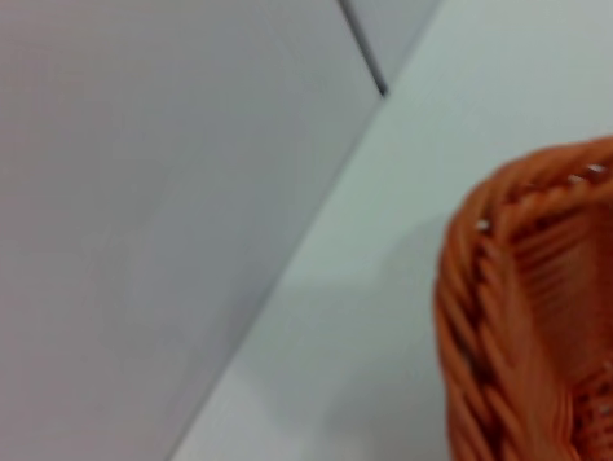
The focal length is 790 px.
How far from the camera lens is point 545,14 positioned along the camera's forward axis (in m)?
0.314

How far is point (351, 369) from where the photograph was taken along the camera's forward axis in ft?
0.959

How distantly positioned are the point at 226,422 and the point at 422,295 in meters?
0.088

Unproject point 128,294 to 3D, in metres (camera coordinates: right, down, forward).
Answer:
(-0.052, 0.019, 0.231)

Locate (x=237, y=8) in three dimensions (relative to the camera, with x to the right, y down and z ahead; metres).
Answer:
(-0.019, -0.061, 0.214)

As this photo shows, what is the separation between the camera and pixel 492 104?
309mm

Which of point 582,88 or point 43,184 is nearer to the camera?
point 43,184

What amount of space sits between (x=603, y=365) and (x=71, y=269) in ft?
0.526

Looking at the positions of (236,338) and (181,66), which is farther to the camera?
(236,338)

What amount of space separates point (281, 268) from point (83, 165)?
132 millimetres

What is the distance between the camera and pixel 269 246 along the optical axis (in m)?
0.295

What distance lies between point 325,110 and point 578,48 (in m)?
0.104

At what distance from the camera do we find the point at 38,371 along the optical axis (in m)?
0.212

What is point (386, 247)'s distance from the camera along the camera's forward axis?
30.4 cm

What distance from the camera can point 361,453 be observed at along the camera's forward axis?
28.1 centimetres

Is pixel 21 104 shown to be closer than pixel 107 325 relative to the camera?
Yes

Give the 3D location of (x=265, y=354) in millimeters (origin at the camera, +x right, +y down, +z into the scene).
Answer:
(-16, 48, 305)

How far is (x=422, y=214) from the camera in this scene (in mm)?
304

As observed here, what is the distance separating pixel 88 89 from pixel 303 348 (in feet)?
0.495

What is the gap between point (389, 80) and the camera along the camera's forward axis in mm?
323

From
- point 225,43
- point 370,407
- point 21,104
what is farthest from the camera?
point 370,407

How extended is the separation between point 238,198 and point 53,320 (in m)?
0.076

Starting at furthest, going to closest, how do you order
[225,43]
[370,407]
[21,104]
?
[370,407]
[225,43]
[21,104]
